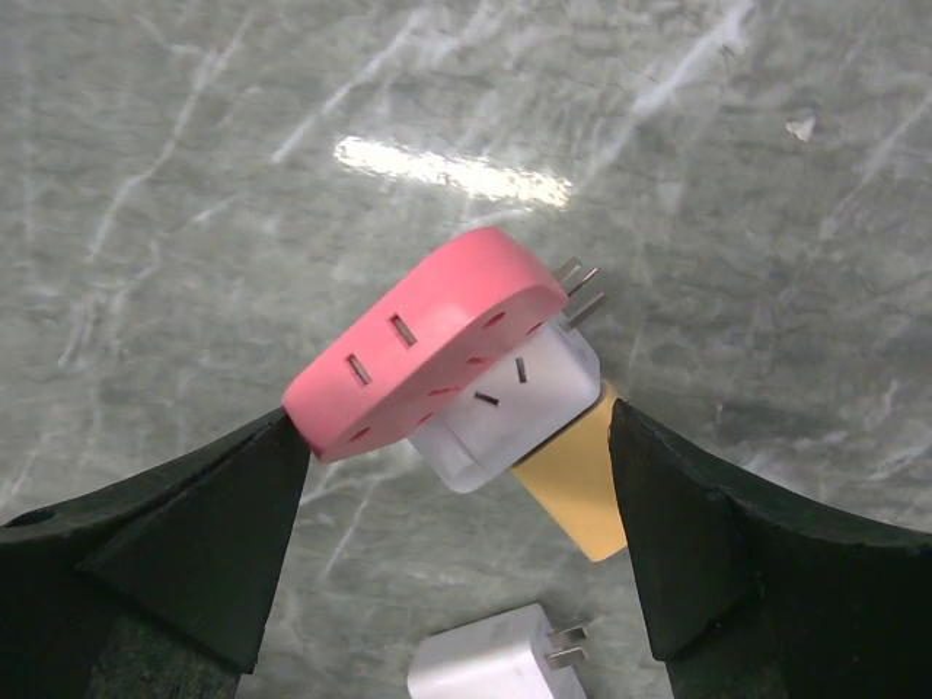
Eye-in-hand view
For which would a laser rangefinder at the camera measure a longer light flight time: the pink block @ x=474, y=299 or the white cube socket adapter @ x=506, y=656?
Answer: the white cube socket adapter
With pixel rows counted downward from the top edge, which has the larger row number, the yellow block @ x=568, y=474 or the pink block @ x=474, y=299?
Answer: the yellow block
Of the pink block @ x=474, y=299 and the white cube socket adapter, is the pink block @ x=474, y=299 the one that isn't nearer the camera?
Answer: no
